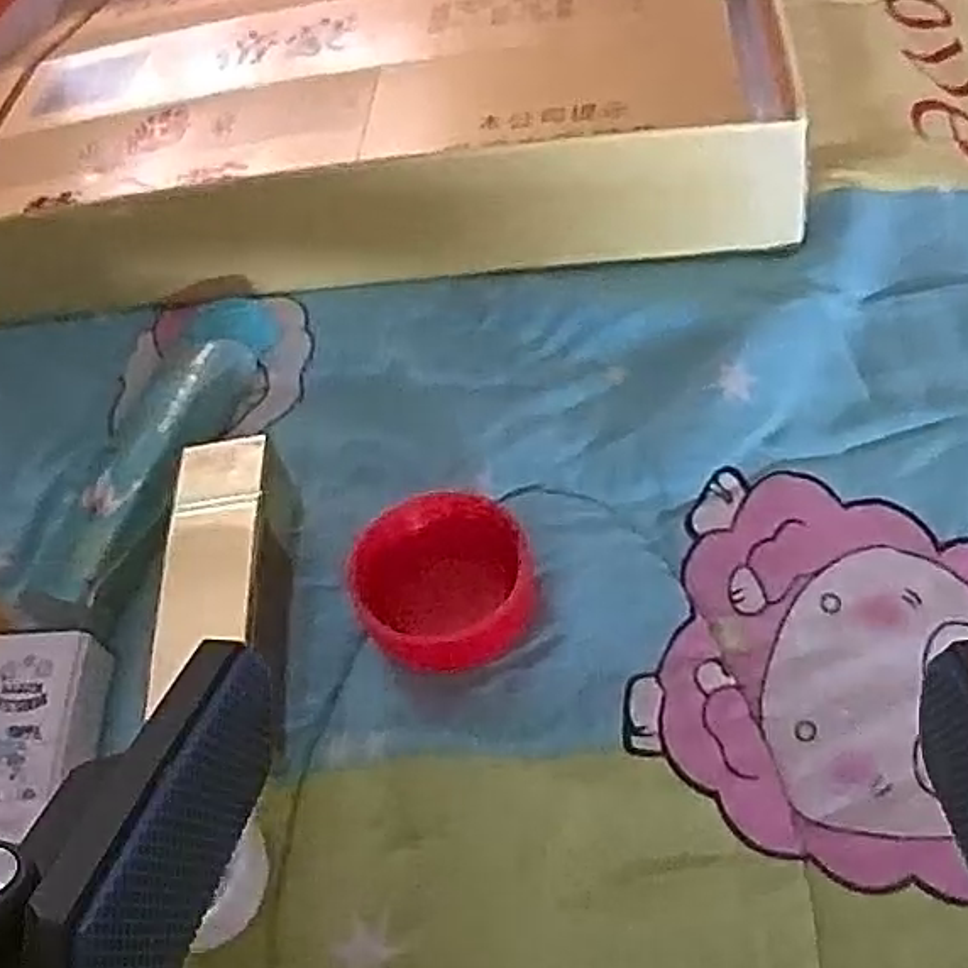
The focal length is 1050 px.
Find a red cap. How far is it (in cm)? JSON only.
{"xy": [440, 581], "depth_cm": 17.5}
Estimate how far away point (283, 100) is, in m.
0.294
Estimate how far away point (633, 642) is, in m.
0.166
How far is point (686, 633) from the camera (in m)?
0.166
